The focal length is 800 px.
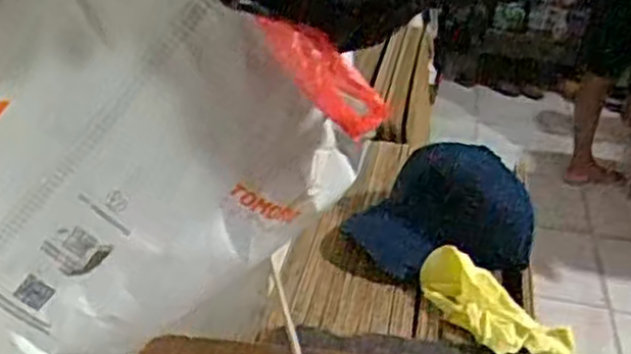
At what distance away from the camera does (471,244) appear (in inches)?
41.08

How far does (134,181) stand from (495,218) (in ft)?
2.26

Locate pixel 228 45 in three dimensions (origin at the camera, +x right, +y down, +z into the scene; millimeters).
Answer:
(-43, -64, 389)

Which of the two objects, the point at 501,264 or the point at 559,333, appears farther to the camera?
the point at 501,264

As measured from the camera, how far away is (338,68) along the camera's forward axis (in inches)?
14.69

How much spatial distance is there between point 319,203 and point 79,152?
0.14 m

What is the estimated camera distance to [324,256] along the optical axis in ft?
3.38

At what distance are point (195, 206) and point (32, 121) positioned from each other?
3.82 inches

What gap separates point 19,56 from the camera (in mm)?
418

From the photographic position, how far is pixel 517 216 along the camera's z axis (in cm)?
103.1

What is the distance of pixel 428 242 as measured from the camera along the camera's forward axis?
1.02 m

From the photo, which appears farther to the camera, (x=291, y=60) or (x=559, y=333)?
(x=559, y=333)

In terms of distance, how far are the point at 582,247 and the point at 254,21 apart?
2.44 meters

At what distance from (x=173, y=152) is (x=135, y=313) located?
10.7cm

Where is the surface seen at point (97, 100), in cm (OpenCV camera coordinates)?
(-11.5, -4.0, 42.0)

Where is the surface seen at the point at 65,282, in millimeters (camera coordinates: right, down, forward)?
(-140, 59, 450)

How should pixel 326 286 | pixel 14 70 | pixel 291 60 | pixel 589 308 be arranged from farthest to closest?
pixel 589 308, pixel 326 286, pixel 14 70, pixel 291 60

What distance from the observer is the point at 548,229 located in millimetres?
2728

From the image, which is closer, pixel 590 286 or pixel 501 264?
pixel 501 264

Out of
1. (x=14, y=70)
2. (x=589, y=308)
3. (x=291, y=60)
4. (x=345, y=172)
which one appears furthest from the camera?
(x=589, y=308)

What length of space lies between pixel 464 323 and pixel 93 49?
58.8 centimetres

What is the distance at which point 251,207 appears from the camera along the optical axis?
1.471 ft

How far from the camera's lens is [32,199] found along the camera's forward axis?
43.4cm
